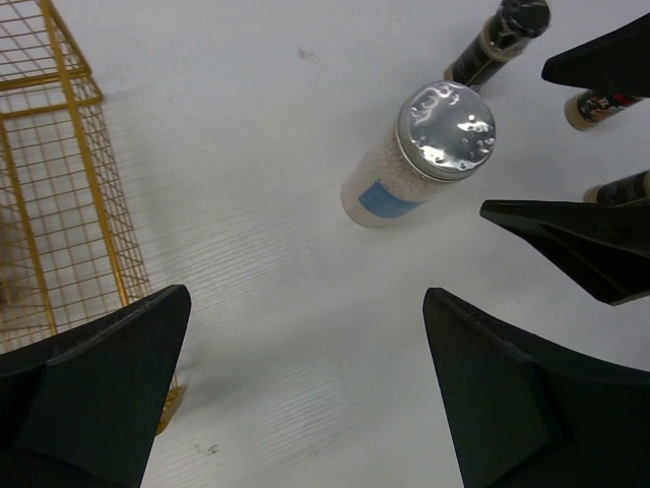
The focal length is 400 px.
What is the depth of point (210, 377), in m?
0.318
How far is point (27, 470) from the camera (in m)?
0.071
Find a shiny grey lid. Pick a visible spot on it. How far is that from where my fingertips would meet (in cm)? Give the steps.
Where the fingertips would meet: pixel (306, 295), depth ~ 14.9 cm
Shiny grey lid: pixel (445, 122), depth ~ 22.2 cm
Forward = object depth - fingertip depth = 22.2 - 14.9 = 7.3 cm
Right of the fingertips ~ 7.5 cm
Down from the fingertips ~ -8.9 cm
Distance = sqrt(forward**2 + right**2 + down**2) = sqrt(7.3**2 + 7.5**2 + (-8.9)**2) = 13.7 cm
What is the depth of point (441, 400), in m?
0.351
